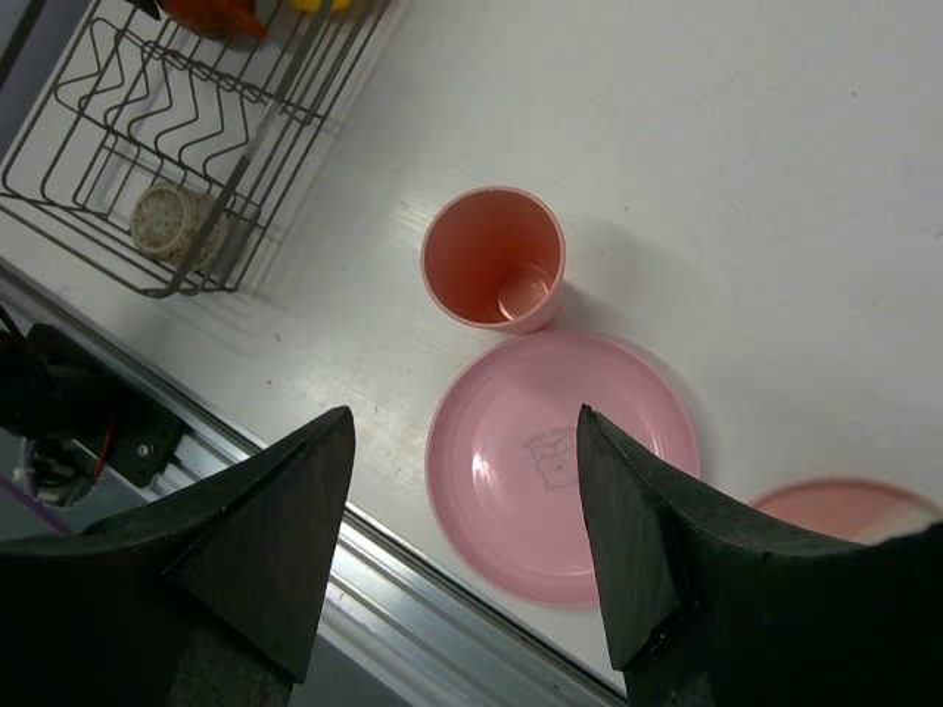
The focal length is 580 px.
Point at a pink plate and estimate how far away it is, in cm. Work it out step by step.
Location: (503, 433)
Edges: (469, 562), (635, 354)
Size in pixels = sqrt((635 - 469)^2 + (562 - 354)^2) = 266 px
True size ≈ 19.9 cm
Depth = focal length * true size / size in pixels = 580 * 19.9 / 266 = 43.4 cm
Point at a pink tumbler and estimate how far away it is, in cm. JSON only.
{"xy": [492, 249], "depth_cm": 41.6}
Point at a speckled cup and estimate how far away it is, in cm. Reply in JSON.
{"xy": [168, 214], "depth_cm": 47.6}
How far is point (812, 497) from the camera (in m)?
0.400
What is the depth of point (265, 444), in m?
0.502
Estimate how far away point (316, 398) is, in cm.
49.7
